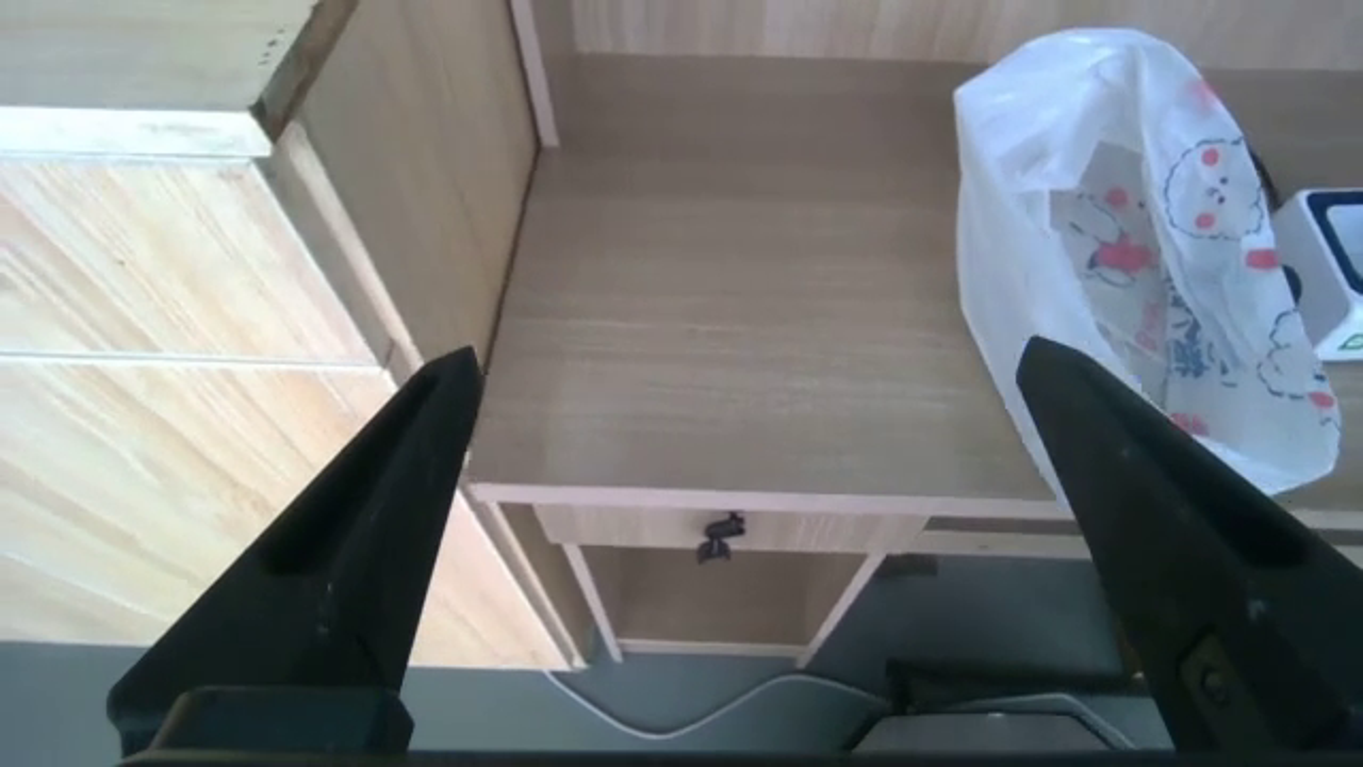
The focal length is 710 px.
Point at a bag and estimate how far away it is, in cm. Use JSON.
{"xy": [1151, 235], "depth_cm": 52.1}
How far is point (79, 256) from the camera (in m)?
0.283
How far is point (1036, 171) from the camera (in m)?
0.547
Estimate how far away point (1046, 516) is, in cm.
43.4
